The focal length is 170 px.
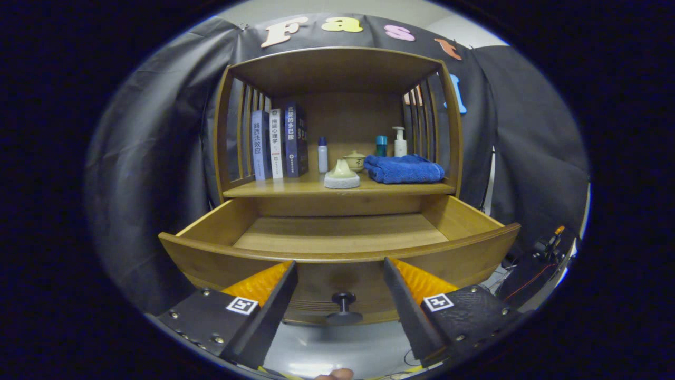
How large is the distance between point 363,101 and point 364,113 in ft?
0.205

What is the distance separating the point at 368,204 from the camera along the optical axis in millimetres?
461

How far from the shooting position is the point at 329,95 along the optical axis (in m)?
0.575

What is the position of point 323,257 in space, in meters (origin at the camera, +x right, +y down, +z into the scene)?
(-0.016, 0.059, 0.141)

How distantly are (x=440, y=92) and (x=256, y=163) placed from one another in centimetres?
89.2

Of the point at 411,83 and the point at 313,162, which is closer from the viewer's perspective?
the point at 411,83

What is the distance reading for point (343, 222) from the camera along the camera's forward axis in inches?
16.97

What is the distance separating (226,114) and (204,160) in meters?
0.449

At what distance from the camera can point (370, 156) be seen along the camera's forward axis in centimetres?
47.5

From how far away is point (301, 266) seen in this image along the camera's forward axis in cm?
13.8

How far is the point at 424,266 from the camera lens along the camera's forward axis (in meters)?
0.144

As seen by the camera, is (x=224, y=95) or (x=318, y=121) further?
(x=318, y=121)

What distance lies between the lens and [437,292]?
77mm

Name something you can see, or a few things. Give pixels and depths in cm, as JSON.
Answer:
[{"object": "folded blue towel", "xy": [404, 169], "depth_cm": 35.7}, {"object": "lidded ceramic pot", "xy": [355, 161], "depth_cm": 54.4}, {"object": "small white bottle", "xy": [323, 155], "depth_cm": 55.7}, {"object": "teal-capped container", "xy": [382, 146], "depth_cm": 55.2}, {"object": "countertop", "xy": [296, 189], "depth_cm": 34.3}]

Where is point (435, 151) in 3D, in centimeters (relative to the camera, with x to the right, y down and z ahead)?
(25.0, -14.2, 40.1)

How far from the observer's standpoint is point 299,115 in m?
0.491

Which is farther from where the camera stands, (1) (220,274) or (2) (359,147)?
(2) (359,147)

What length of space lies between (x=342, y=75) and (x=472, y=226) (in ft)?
1.895
